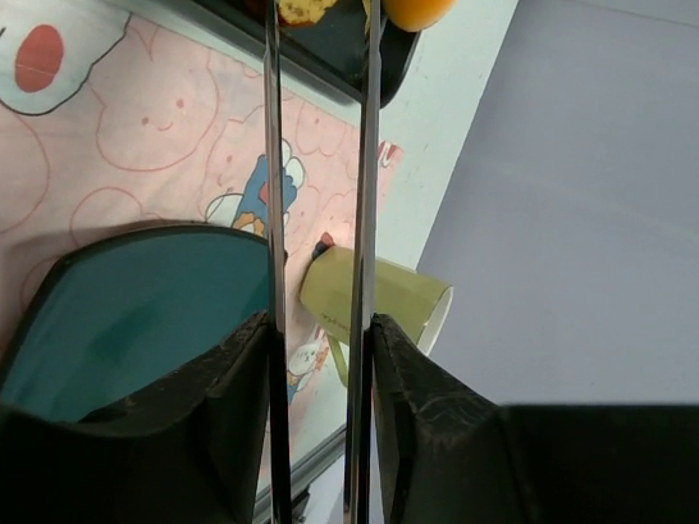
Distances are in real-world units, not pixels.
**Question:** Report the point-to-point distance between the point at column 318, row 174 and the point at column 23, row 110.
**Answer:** 22.2 cm

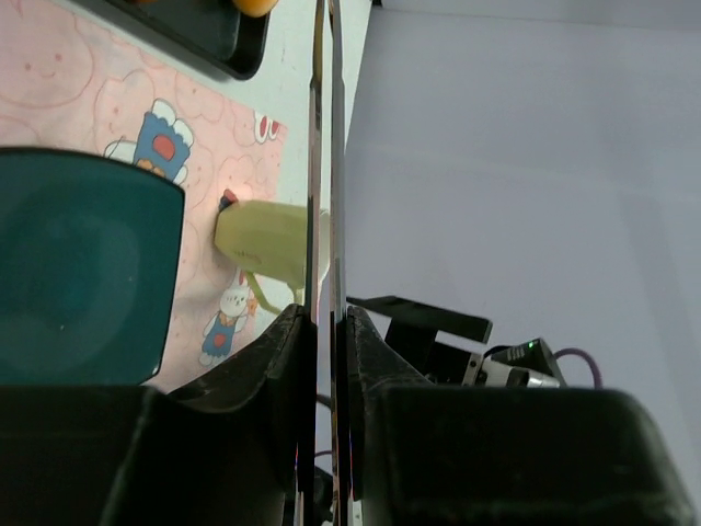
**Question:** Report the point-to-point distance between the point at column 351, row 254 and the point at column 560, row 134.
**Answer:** 42.2 cm

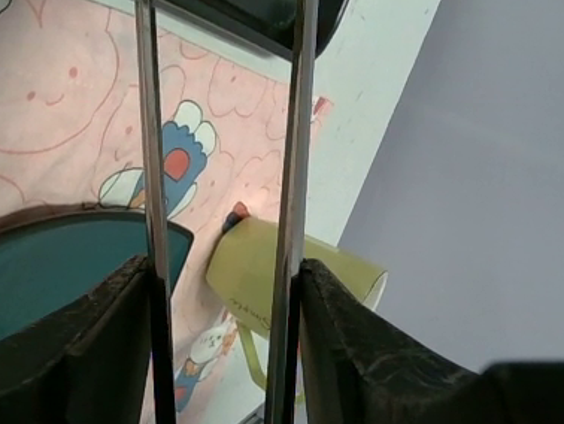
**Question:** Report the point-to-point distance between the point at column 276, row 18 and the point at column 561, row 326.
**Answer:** 56.5 cm

